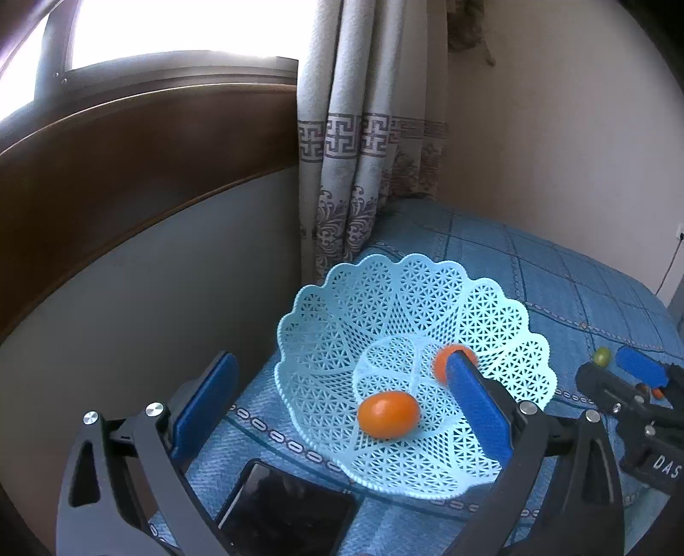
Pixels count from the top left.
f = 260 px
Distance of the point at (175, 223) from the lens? 206 millimeters
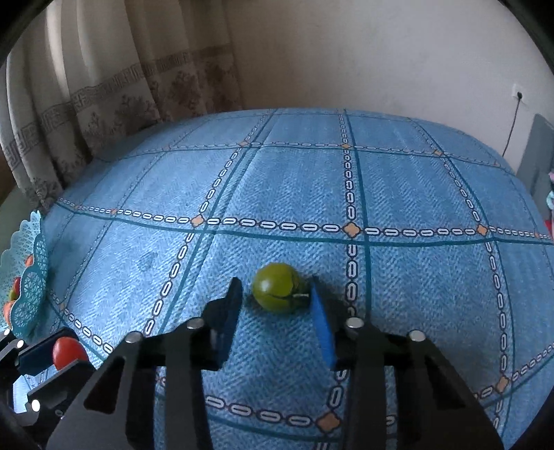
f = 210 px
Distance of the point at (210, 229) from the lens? 167 millimeters
